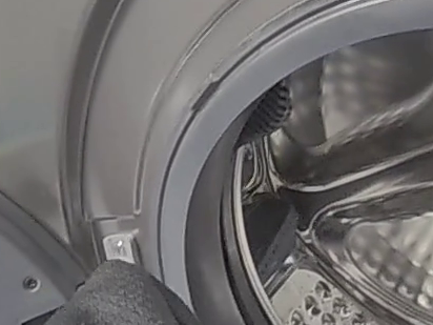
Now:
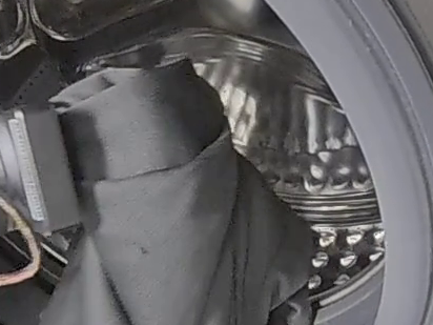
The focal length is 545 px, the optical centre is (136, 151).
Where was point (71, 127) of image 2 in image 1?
moved
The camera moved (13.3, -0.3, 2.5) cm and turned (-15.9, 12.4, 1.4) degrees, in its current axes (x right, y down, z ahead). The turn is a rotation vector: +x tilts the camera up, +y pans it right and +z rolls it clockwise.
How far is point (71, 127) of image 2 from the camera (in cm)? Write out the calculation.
Match in image 1: it moved, so can't triangulate
Depth ≈ 22.5 cm
